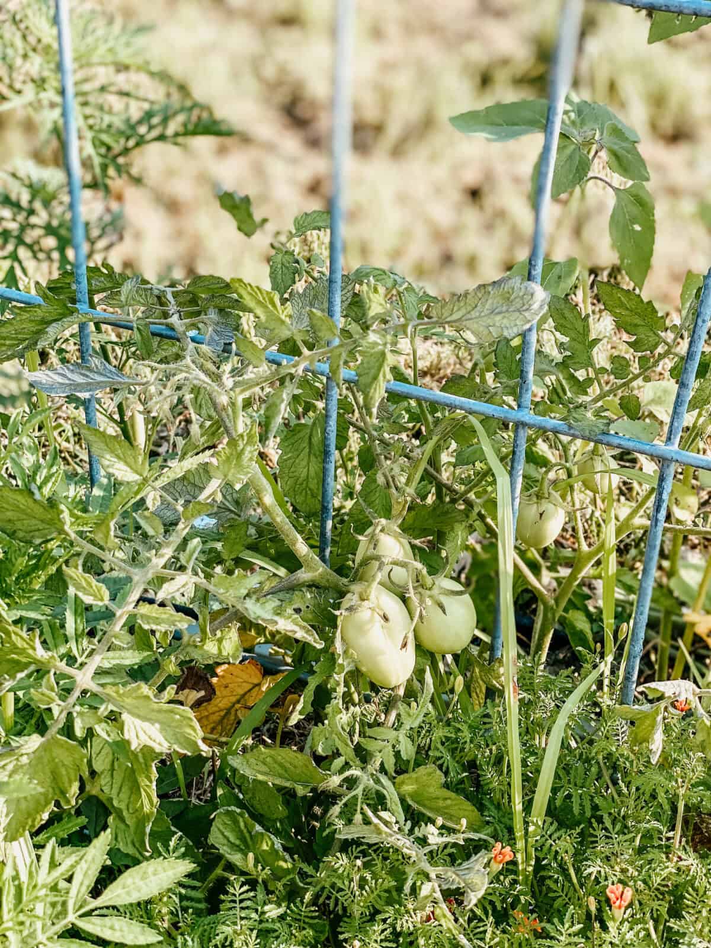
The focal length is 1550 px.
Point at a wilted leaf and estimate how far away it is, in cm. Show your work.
Position in the image: (128, 787)
Edges: (114, 740), (147, 853)
Size in the image = √((147 − 114)² + (853 − 740)²) = 118 px
Actual size ≈ 6.9 cm
Depth = focal length × actual size / size in the image = 1550 × 6.9 / 118 = 90.6 cm
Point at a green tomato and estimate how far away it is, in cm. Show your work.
Position in the image: (379, 637)
Edges: (355, 592), (396, 685)
Size in the image = √((396 − 355)² + (685 − 592)²) = 102 px
Actual size ≈ 6.2 cm
Depth = focal length × actual size / size in the image = 1550 × 6.2 / 102 = 94.2 cm
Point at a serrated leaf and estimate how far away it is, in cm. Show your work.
Position in the image: (494, 309)
Edges: (429, 319), (548, 301)
Size in the image = √((548 − 429)² + (319 − 301)²) = 120 px
Actual size ≈ 7.0 cm
Depth = focal length × actual size / size in the image = 1550 × 7.0 / 120 = 90.4 cm
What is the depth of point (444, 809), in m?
0.962
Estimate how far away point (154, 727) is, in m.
0.873
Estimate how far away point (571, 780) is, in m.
0.988
